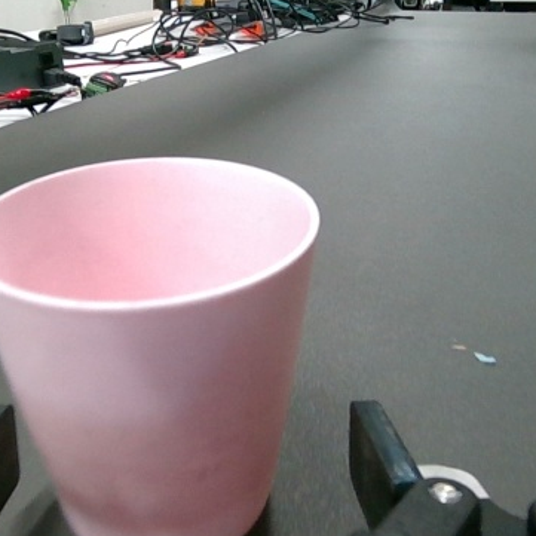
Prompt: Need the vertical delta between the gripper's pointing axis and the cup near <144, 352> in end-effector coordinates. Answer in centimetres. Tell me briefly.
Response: Jog 4.7 centimeters up.

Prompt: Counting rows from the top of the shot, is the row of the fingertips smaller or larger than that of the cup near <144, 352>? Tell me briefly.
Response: The row number is larger for the fingertips.

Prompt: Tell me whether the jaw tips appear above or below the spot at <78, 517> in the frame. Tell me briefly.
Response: The jaw tips appear above the spot at <78, 517> in the frame.

